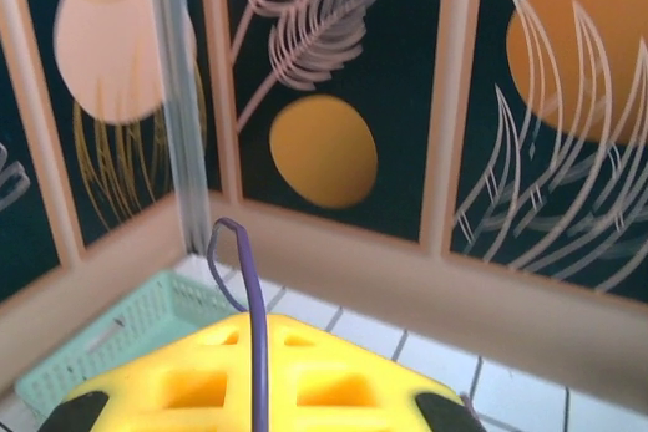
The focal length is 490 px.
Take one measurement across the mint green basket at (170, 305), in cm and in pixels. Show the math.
True span: about 26.2 cm
Edges: (17, 393), (207, 287)
Apparent span = sqrt((207 - 17)^2 + (393 - 287)^2) = 218 px
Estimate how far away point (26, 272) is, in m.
0.661
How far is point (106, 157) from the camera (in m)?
0.744
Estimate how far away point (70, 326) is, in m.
0.742
